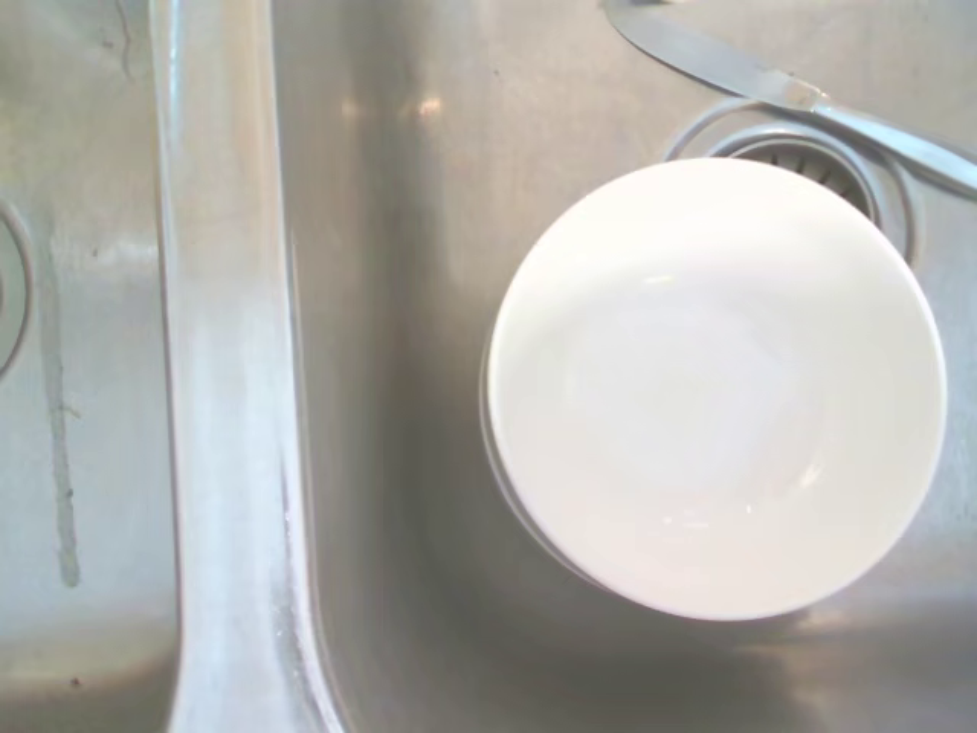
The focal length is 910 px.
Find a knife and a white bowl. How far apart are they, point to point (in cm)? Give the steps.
Knife: at (718, 64), depth ≈ 43.0 cm
White bowl: at (718, 381), depth ≈ 35.0 cm
Difference in the image plane ≈ 14.8 cm
Depth difference = 43.0 - 35.0 = 8.0 cm
Total distance = sqrt(difference in the image plane^2 + depth difference^2) = sqrt(14.8^2 + 8.0^2) = 16.8 cm
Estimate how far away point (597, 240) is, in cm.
32.8
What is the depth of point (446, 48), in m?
0.427
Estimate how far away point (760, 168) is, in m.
0.320
